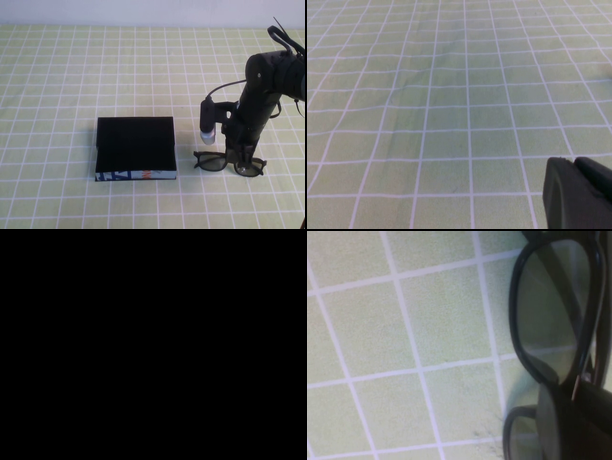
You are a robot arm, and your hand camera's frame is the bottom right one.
depth at point (x=366, y=382) (centimetres): 16
distance from camera to point (x=549, y=378) (centimetres): 16
sensor-to-point (x=407, y=439) distance (centimetres): 18
distance camera to point (x=361, y=379) (centimetres): 16
sensor-to-point (x=549, y=350) distance (centimetres): 15
point-to-point distance point (x=405, y=384)–point (x=366, y=382) (centimetres): 2
direct distance point (x=407, y=439)–point (x=361, y=379) (centimetres): 5
